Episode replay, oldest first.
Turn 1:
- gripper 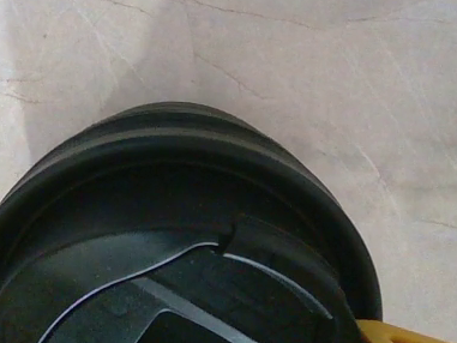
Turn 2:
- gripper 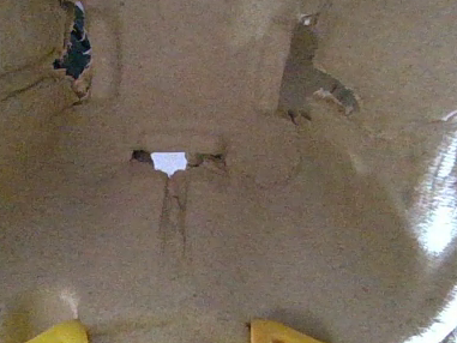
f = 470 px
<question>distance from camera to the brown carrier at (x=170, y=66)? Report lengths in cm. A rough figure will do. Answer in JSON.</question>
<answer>{"value_cm": 10}</answer>
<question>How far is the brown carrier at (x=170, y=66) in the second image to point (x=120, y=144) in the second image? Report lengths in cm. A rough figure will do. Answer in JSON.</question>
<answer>{"value_cm": 2}</answer>
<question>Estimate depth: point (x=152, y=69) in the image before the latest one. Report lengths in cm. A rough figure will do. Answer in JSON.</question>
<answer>{"value_cm": 15}</answer>
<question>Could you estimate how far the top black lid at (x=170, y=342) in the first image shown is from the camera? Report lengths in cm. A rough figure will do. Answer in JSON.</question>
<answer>{"value_cm": 8}</answer>
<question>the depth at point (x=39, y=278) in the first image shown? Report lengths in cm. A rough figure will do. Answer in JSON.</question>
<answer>{"value_cm": 7}</answer>
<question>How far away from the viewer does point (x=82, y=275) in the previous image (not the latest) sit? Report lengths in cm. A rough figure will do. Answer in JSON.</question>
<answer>{"value_cm": 7}</answer>
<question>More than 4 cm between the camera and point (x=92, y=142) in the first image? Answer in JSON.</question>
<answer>{"value": true}</answer>
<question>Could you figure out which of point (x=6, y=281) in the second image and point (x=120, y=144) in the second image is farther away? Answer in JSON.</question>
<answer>{"value": "point (x=120, y=144) in the second image"}</answer>
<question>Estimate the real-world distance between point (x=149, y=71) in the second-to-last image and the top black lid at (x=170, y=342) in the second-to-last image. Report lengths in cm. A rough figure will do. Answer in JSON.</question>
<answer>{"value_cm": 10}</answer>
